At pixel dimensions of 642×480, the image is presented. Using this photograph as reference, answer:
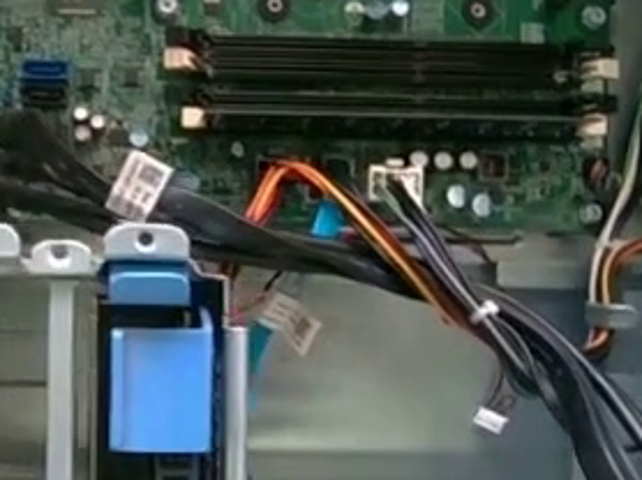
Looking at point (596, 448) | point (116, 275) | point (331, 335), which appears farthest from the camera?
point (331, 335)

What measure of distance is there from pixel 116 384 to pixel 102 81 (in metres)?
0.170

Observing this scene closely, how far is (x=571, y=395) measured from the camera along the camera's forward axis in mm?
273

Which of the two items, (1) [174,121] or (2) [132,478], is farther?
(1) [174,121]

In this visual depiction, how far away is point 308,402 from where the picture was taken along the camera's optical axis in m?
0.353

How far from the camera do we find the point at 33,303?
1.087ft

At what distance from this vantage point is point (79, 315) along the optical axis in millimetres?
192

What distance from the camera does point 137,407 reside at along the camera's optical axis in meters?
0.187

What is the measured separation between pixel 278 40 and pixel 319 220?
7.4cm

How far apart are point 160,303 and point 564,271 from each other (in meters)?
0.213

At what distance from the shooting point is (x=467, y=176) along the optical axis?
34.8 cm

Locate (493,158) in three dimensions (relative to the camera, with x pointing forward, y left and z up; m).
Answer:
(0.344, -0.060, 0.029)

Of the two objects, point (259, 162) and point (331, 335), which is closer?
point (259, 162)

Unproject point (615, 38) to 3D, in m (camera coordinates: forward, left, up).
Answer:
(0.374, -0.109, 0.076)

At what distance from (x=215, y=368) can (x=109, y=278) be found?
32mm

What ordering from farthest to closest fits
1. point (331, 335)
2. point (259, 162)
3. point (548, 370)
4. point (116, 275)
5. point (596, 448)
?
point (331, 335)
point (259, 162)
point (548, 370)
point (596, 448)
point (116, 275)

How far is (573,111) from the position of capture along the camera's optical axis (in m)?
0.344

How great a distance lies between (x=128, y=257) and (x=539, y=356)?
15.1 centimetres

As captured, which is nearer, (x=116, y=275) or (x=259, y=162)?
(x=116, y=275)

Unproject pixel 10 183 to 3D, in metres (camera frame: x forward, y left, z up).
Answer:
(0.271, 0.094, 0.018)

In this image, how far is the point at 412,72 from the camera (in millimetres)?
341

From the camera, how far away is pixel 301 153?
334 millimetres

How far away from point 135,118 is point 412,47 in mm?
102
